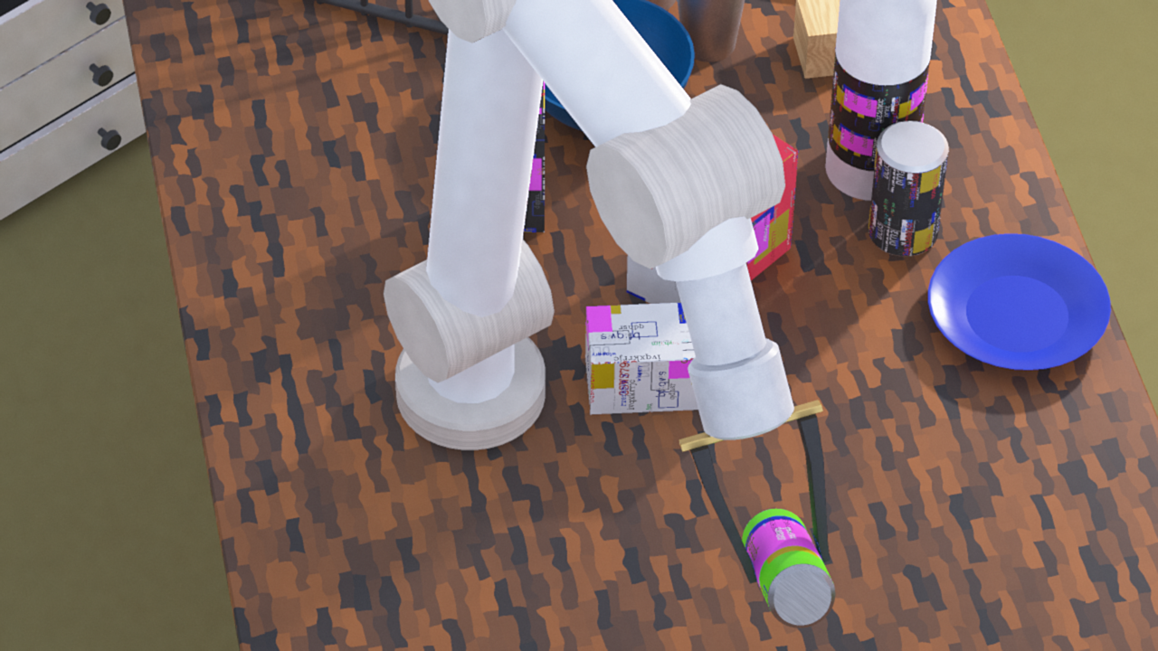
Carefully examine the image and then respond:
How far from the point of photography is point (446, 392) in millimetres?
3141

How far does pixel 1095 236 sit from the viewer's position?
4458mm

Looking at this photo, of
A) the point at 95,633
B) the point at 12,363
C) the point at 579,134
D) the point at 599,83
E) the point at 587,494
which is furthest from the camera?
the point at 12,363

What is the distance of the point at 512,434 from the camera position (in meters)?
3.149

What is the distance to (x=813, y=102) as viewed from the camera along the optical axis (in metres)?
3.445

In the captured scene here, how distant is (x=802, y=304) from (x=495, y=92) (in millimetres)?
575

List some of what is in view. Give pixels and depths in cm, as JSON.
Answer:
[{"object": "box", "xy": [639, 359], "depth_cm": 313.0}]

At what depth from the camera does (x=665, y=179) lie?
2613mm

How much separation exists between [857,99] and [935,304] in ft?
0.669

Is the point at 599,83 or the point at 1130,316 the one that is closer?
the point at 599,83

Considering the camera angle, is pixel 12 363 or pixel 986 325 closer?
pixel 986 325

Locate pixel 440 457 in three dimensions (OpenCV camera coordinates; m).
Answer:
(-0.124, 0.118, 3.145)

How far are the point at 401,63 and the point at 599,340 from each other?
0.471 metres

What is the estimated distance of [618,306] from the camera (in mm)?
3171

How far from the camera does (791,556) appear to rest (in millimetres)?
2729

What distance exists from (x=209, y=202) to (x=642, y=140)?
82.4 cm

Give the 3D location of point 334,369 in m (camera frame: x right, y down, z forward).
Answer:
(-0.223, 0.040, 3.213)

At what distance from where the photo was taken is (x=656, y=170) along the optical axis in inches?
102.91
